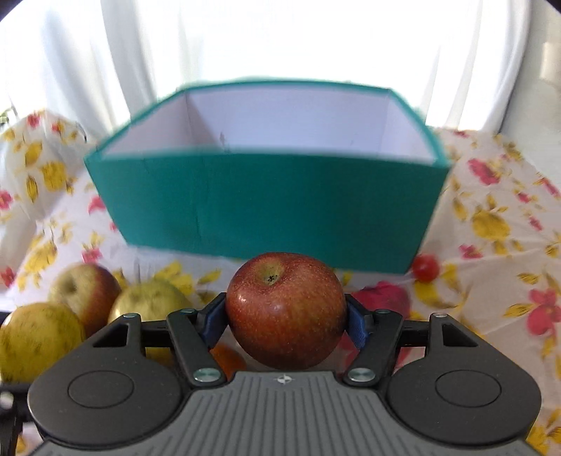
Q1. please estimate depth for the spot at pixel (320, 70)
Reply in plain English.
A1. Along the camera's viewing axis, the spot at pixel (320, 70) is 38.8 centimeters out.

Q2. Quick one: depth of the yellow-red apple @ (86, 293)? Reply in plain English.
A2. Looking through the camera, the yellow-red apple @ (86, 293) is about 14.2 centimeters away.

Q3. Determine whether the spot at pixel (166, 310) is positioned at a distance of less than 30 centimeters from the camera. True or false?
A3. True

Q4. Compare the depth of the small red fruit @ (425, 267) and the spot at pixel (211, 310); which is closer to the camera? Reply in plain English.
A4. Between the small red fruit @ (425, 267) and the spot at pixel (211, 310), the one that comes first in depth is the spot at pixel (211, 310).

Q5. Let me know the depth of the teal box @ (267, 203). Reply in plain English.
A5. From where the picture was taken, the teal box @ (267, 203) is about 17.2 centimeters away.

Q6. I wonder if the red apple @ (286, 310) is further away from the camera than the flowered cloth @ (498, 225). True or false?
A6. False

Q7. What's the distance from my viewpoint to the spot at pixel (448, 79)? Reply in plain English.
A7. Measured from the camera, the spot at pixel (448, 79) is 36.6 centimeters away.

